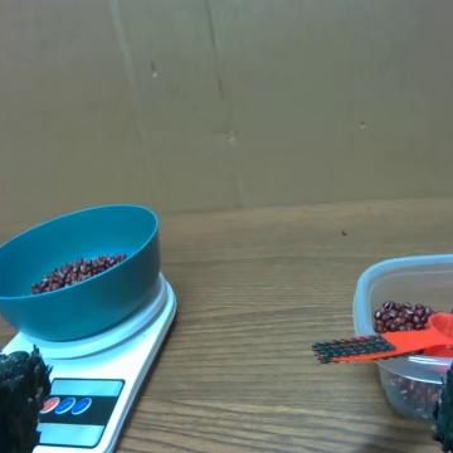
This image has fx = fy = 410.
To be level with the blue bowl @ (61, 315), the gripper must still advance 18.9 centimetres.
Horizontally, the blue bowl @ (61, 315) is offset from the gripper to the left.
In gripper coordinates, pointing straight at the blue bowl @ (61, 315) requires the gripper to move down.
